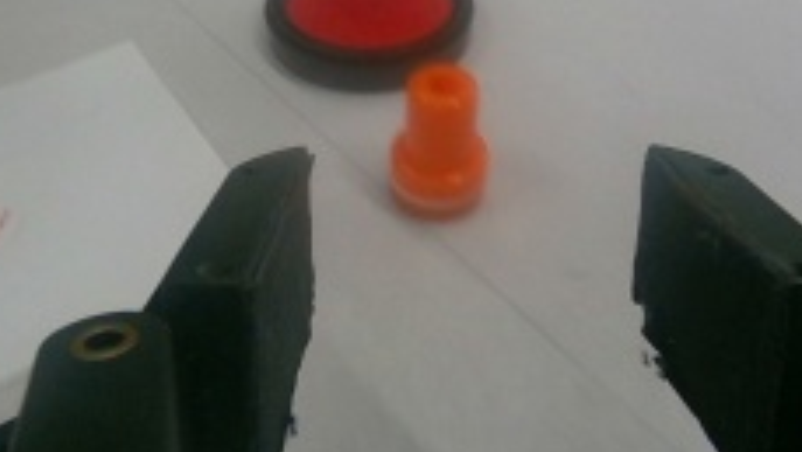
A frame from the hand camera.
camera to the stamp at pixel <439, 138> distance pls
Give it in inches. Roughly is fine. Digits only.
Answer: 7
